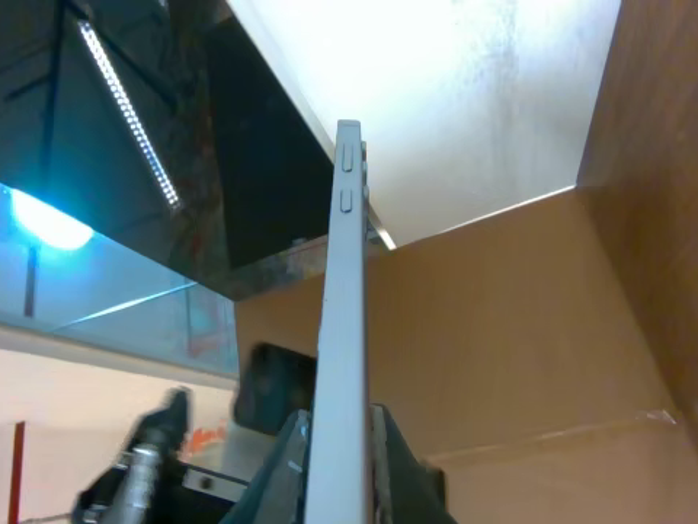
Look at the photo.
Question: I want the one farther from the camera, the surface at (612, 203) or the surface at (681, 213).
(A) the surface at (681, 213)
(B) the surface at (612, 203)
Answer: B

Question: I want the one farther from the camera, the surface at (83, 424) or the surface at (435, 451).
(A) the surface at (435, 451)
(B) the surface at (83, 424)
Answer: B

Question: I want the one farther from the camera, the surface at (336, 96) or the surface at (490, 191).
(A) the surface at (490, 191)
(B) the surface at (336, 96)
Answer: A

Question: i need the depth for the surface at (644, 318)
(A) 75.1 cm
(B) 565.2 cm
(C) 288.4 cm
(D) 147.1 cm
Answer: A

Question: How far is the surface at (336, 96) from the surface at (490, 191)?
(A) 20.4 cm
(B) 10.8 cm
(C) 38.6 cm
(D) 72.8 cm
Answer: C

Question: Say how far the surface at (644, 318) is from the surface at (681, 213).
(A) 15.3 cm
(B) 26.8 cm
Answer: B

